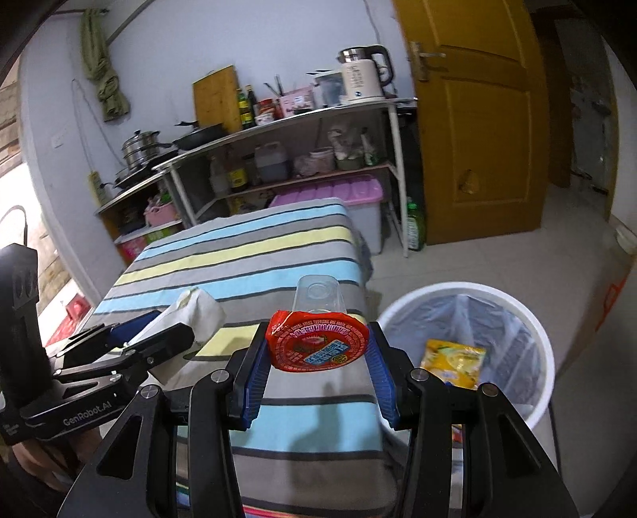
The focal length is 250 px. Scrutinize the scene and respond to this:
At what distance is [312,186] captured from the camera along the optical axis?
1.263 metres

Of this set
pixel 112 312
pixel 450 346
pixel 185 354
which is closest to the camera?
pixel 185 354

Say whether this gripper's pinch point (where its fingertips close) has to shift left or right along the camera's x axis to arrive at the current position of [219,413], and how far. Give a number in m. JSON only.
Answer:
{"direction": "left", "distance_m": 0.030}

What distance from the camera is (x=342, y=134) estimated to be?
100.0 centimetres

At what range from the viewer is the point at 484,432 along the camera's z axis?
1.81 inches

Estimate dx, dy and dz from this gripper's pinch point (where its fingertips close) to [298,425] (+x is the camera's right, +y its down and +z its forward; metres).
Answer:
(-0.016, 0.093, 0.044)

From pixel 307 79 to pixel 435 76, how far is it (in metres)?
0.591

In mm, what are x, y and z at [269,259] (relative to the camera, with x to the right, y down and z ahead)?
(-76, -14, 391)

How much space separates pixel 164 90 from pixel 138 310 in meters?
1.556

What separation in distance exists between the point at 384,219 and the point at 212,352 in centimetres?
133.6

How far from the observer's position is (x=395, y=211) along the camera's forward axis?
132.0 cm

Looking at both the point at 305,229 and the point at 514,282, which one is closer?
the point at 305,229

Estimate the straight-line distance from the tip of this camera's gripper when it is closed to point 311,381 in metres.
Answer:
0.102

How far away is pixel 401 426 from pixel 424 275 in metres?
1.051

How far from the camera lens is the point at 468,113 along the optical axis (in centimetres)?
74.6

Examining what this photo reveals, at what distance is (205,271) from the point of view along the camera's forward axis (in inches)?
16.14

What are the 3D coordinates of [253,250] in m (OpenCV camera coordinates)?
(-0.113, -0.031, 0.427)

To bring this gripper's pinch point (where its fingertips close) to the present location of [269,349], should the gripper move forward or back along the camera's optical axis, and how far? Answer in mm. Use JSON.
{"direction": "back", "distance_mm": 24}

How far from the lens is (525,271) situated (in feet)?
2.767

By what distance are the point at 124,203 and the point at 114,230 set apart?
7.42 inches

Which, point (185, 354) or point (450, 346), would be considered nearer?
point (185, 354)

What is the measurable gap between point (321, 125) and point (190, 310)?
1319 millimetres

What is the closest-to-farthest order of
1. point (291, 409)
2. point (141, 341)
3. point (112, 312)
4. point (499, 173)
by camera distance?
point (141, 341)
point (291, 409)
point (112, 312)
point (499, 173)

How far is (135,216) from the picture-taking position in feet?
3.826

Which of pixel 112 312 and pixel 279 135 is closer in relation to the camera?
pixel 112 312

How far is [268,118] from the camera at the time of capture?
1032 millimetres

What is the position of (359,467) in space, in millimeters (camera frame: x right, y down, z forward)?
(31, 146, 134)
